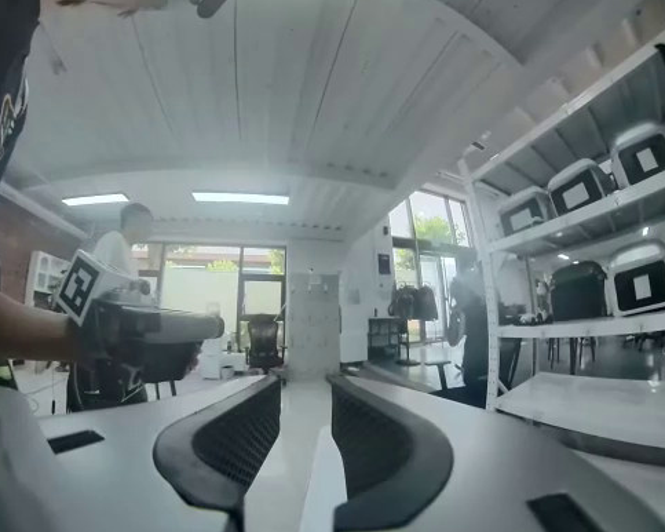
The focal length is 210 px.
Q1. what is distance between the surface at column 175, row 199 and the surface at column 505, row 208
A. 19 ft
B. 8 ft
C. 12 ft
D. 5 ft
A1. C. 12 ft

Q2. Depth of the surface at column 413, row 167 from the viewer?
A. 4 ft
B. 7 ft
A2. B. 7 ft

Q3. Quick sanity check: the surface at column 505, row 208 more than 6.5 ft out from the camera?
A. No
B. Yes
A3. A. No

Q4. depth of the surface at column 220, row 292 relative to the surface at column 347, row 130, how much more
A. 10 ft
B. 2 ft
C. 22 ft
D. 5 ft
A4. D. 5 ft

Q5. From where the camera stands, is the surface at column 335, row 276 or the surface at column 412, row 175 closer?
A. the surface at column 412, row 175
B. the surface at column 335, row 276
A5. A. the surface at column 412, row 175

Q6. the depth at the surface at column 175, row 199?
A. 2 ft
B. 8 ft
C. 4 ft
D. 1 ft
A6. B. 8 ft

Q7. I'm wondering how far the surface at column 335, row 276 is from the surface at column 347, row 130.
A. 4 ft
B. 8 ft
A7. B. 8 ft

